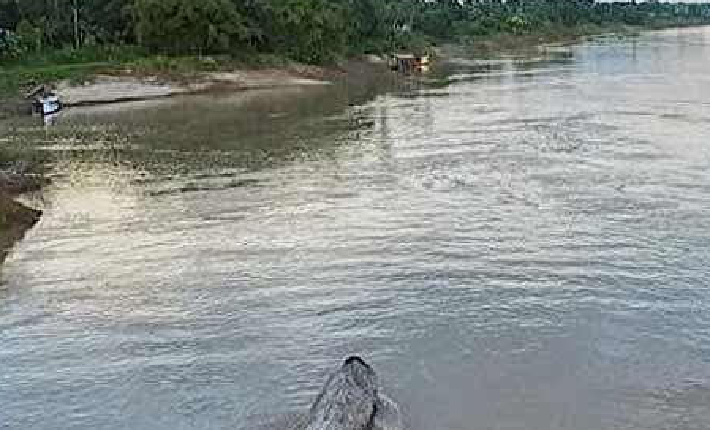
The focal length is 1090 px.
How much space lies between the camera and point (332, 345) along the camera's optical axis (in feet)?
46.3

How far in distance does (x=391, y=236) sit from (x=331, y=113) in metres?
29.5

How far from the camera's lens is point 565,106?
49145 mm

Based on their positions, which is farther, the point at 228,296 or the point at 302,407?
the point at 228,296

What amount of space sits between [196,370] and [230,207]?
1157cm

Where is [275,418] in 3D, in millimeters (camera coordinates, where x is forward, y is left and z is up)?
(11617, 794, -2107)

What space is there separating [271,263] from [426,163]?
13043 millimetres

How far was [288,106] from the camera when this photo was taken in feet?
177

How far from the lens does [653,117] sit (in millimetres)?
42973

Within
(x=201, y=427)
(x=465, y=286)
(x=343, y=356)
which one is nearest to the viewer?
(x=201, y=427)

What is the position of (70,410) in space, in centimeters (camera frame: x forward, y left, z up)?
(1239, 302, -210)

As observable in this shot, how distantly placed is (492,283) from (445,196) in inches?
336

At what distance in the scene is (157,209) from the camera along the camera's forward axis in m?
25.0

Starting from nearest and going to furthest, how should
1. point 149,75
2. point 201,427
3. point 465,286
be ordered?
point 201,427 → point 465,286 → point 149,75

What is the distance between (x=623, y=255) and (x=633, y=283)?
1999 mm

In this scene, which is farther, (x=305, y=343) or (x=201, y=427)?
(x=305, y=343)

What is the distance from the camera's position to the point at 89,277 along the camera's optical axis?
61.3ft

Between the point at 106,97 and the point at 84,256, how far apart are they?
38801 millimetres

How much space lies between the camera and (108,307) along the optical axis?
54.7ft

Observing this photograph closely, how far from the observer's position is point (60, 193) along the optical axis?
91.7ft

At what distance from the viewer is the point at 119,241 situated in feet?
70.6

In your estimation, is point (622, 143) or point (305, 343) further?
point (622, 143)

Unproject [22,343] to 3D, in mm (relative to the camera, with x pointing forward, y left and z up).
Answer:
(15082, 4263, -1675)
